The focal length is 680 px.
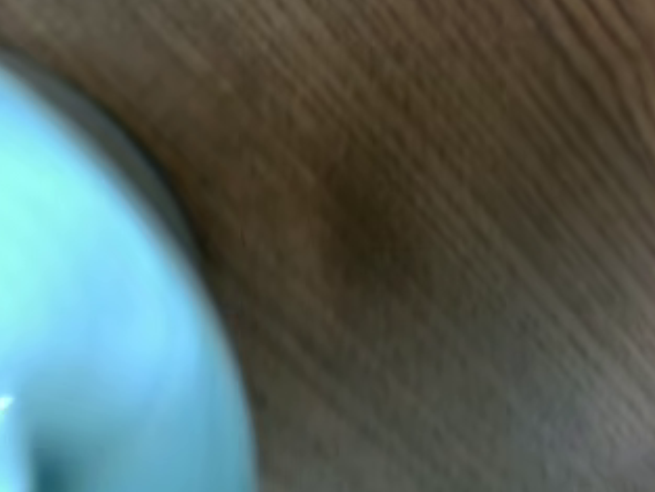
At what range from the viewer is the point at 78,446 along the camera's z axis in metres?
0.128

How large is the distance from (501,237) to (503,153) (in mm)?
14

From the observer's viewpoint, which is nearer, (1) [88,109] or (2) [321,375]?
(1) [88,109]

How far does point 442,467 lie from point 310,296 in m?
0.047

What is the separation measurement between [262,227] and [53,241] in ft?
0.120

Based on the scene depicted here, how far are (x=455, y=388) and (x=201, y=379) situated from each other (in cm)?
5.0

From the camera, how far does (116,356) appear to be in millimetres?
121

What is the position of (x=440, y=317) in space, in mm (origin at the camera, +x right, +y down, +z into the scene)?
(20, 13, 126)

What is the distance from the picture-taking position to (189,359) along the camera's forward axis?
0.377 ft

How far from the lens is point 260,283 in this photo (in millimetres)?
122

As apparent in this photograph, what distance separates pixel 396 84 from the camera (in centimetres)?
11.0

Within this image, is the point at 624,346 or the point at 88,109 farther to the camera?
the point at 624,346

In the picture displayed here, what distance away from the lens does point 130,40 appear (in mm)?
106

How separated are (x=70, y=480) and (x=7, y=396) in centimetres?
2.1

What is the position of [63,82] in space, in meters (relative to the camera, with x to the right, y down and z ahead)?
(-0.043, -0.026, 0.107)

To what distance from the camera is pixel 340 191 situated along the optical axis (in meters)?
0.116

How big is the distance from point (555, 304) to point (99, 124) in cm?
8.5

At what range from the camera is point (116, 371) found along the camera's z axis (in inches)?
4.81

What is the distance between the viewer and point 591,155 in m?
0.116

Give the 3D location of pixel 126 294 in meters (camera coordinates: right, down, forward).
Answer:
(-0.036, 0.008, 0.117)
